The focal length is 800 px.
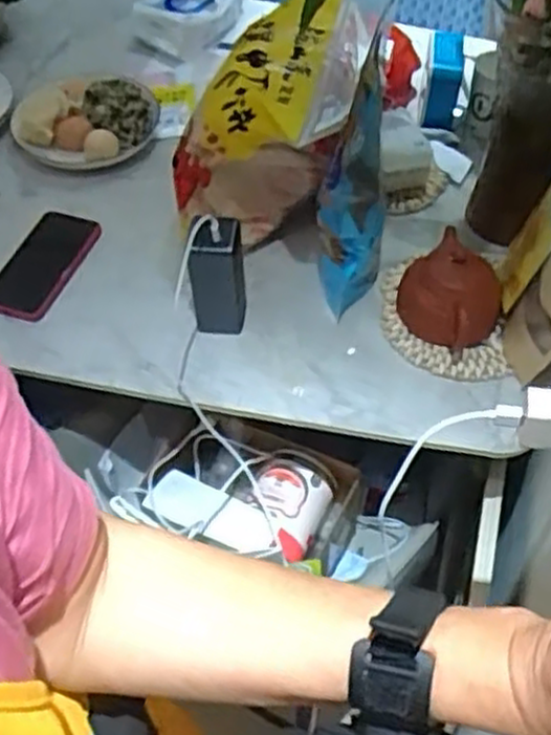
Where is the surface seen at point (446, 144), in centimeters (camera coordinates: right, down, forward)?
(22.8, -29.7, 105.1)

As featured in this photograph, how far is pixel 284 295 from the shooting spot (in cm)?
94.7

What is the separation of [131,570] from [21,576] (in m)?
0.073

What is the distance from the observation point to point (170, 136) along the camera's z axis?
42.49 inches

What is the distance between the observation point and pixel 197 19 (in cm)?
118.1

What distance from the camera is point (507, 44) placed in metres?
0.778

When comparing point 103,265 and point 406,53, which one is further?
point 406,53

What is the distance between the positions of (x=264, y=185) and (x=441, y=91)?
1.217ft

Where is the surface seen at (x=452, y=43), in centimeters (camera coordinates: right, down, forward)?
(22.8, -41.7, 101.8)

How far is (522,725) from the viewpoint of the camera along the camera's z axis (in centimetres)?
31.2

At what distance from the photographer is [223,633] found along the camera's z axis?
0.372m

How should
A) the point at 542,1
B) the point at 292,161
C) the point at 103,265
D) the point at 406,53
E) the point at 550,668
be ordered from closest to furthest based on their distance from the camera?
the point at 550,668 < the point at 542,1 < the point at 292,161 < the point at 103,265 < the point at 406,53

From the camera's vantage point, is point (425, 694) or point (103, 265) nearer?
point (425, 694)

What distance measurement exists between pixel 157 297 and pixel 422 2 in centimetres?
75.4

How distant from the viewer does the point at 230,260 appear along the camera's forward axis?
31.33 inches

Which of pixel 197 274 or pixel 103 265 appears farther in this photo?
pixel 103 265

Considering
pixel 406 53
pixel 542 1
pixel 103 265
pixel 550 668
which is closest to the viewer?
pixel 550 668

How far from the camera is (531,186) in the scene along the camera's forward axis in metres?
0.925

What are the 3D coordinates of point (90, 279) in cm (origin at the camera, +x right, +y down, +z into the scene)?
(-21.0, -10.1, 93.4)

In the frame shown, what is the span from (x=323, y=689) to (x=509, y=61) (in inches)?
25.98

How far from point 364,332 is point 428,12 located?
2.401 ft

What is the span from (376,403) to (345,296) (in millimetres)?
128

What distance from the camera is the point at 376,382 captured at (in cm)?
83.7
